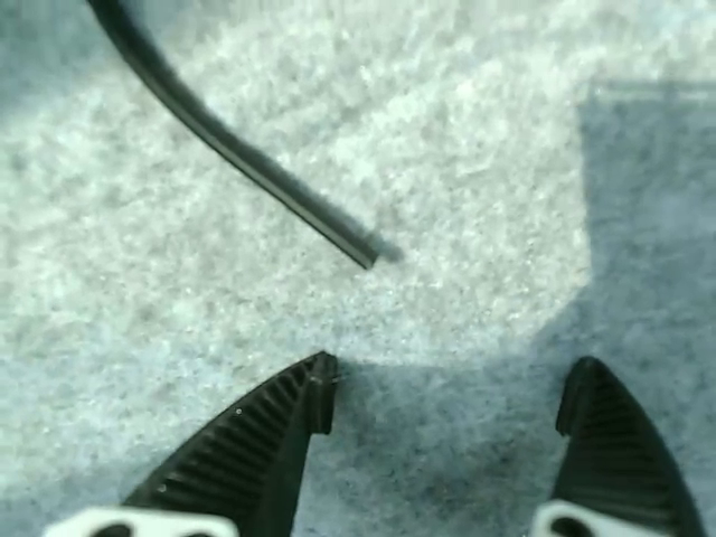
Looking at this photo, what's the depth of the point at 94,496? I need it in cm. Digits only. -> 13.1
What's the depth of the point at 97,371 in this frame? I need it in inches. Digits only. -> 4.4
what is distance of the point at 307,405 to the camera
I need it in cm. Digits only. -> 10.0
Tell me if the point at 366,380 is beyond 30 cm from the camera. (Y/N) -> N.
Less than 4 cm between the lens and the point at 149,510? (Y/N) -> N.
